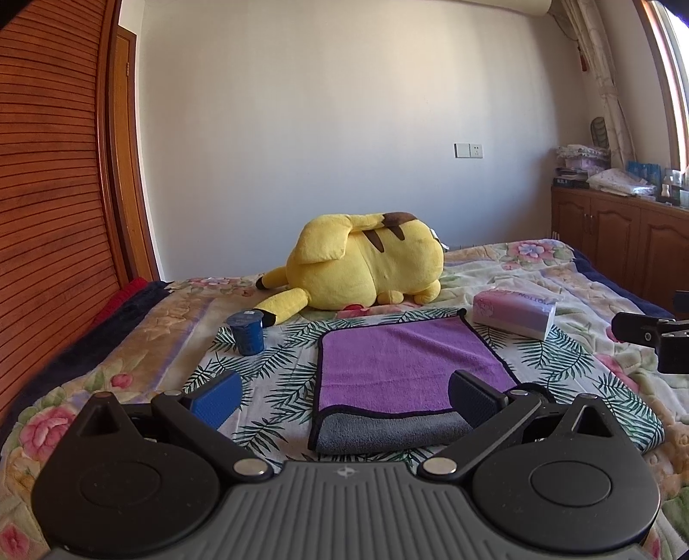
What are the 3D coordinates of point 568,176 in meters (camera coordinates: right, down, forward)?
(1.284, -0.704, 1.440)

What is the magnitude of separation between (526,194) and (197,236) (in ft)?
6.43

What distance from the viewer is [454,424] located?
1.068 ft

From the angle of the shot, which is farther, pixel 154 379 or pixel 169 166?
pixel 169 166

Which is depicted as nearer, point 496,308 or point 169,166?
point 496,308

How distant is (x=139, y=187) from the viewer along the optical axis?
4.895ft

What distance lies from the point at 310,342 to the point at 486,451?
1.710ft

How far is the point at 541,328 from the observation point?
0.48 meters

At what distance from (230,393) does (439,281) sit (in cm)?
79.5

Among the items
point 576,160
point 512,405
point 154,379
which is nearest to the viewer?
point 512,405

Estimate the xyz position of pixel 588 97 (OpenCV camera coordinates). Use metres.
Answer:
(1.623, -1.349, 1.362)

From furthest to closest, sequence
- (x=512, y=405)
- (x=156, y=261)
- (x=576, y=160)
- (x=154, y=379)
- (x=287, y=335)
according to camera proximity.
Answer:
(x=156, y=261), (x=576, y=160), (x=287, y=335), (x=154, y=379), (x=512, y=405)

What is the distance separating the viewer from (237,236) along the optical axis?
1.71 meters

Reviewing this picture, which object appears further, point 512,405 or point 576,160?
point 576,160

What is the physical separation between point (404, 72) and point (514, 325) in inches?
61.00

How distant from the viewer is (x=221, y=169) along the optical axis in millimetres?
1563

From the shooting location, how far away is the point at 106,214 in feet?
2.24

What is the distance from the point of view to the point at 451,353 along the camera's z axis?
0.47m

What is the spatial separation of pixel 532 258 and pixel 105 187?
1326 millimetres

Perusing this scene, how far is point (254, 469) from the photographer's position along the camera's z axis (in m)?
0.06

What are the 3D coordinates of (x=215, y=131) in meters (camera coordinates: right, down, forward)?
(-0.721, -0.914, 1.482)

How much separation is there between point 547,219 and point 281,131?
165.8 centimetres

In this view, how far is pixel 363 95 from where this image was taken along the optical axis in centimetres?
145.6
